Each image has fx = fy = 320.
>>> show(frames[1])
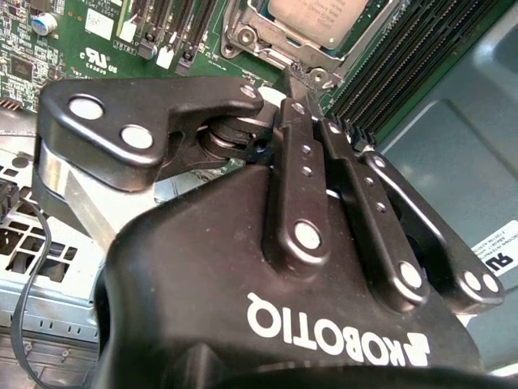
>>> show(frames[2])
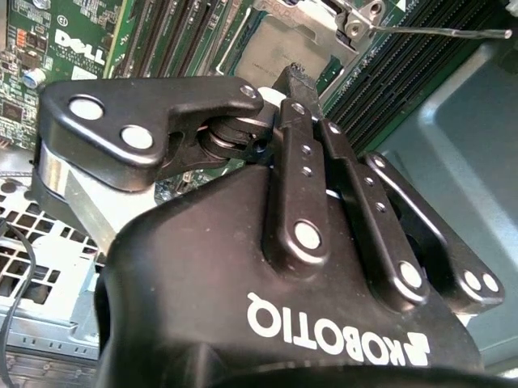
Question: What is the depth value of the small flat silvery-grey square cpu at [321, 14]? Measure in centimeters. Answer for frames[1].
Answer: Judging by eye, the small flat silvery-grey square cpu at [321, 14] is 15.9 cm from the camera.

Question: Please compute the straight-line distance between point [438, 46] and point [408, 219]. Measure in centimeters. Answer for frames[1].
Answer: Measured in 3D, the distance from point [438, 46] to point [408, 219] is 13.0 cm.

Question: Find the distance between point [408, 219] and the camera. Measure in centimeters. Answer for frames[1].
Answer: Point [408, 219] lies at roughly 10.0 cm from the camera.

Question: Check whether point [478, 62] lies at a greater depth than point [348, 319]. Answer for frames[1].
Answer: Yes.

